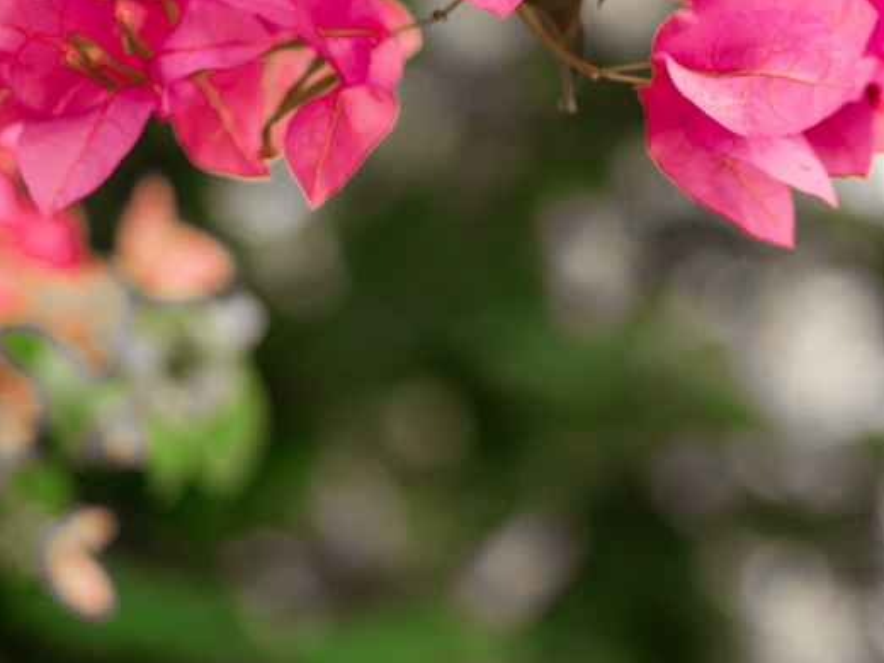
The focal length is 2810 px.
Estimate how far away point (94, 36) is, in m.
0.40
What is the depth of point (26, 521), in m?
0.63
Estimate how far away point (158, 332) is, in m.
0.65
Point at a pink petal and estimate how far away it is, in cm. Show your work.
Position in the image: (770, 48)
Opposite edges: (667, 68), (874, 28)
Size in pixels = √((874 - 667)² + (68 - 28)²) = 211 px
True size ≈ 2.9 cm
Distance = focal length · true size / size in pixels = 2810 · 2.9 / 211 = 38.6 cm
